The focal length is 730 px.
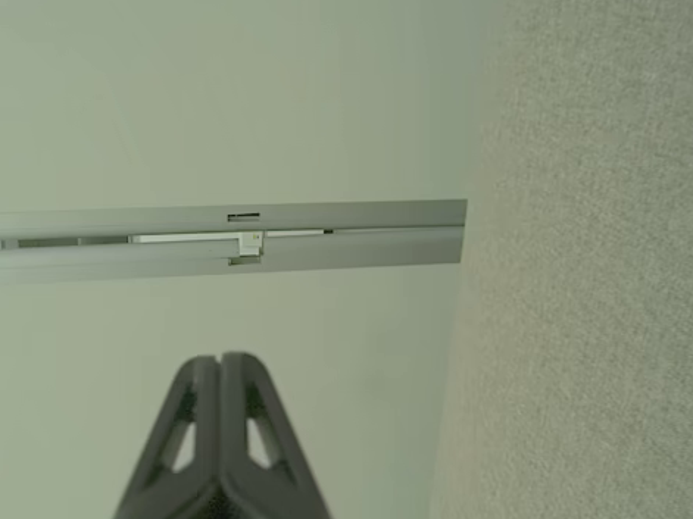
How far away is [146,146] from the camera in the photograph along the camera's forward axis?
21.84 inches

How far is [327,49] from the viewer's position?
57.2 centimetres

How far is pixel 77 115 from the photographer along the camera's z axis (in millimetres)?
534

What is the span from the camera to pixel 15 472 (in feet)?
2.022

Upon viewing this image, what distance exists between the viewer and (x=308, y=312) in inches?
27.17

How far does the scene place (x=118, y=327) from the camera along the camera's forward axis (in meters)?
0.607

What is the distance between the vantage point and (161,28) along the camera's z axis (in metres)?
0.527

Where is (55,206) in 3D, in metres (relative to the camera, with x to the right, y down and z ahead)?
(-0.237, -0.045, 0.568)

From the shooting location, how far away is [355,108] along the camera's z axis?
597mm

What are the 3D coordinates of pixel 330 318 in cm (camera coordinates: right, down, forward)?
(-1.5, 5.7, 70.1)

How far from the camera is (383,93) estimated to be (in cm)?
59.7

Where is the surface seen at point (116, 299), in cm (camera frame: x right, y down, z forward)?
(-19.7, 3.4, 60.7)
